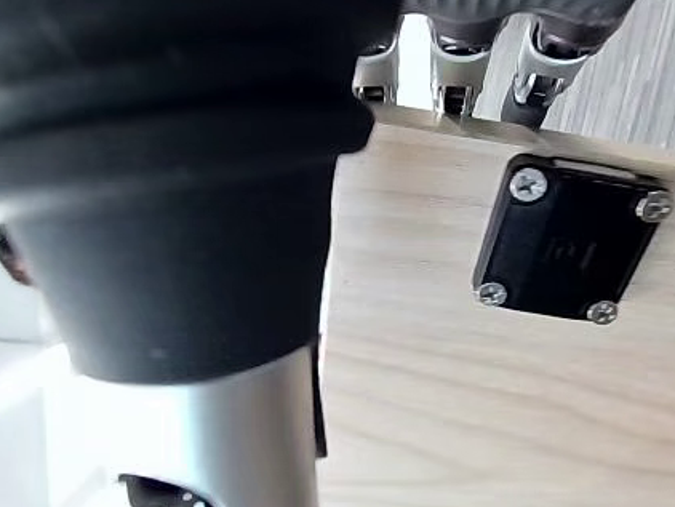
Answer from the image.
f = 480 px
1. Point (x=634, y=259) closer than point (x=490, y=24)? (Y/N)
N.
2. Work out how far point (x=247, y=488) is from the camera's viewpoint.
7.8 centimetres.
3. Less than 30 centimetres between the lens and point (x=482, y=159)? (Y/N)
Y.
4. I wonder if point (x=410, y=384) is further away from the camera than point (x=151, y=213). (Y/N)
Y.
5. Let me know the depth of point (x=479, y=224).
15.2 centimetres.
6. Point (x=247, y=488) and point (x=482, y=159): distance?
11.1 centimetres.
